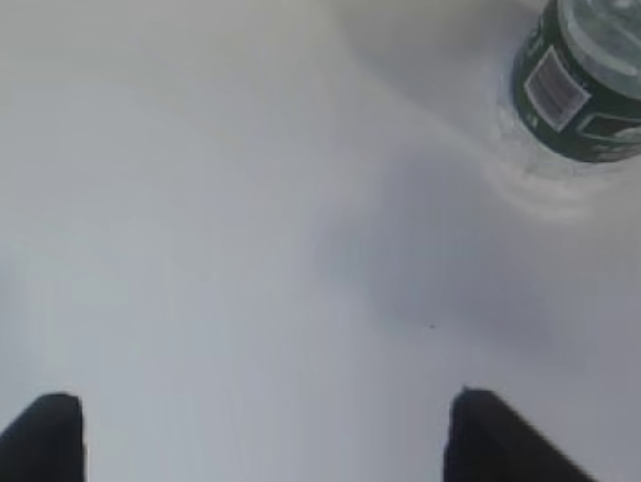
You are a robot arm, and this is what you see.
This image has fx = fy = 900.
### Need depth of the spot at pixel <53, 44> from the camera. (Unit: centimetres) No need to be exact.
I'd say 36 cm.

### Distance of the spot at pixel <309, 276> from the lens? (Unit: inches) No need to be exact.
I'd estimate 13 in.

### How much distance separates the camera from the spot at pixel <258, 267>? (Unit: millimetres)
Its depth is about 341 mm.

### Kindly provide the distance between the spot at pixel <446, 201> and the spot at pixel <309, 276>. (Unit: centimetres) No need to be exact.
Around 6 cm, point to point.

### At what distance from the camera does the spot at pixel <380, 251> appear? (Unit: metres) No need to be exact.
The spot at pixel <380, 251> sits about 0.35 m away.

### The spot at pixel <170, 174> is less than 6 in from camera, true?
No.

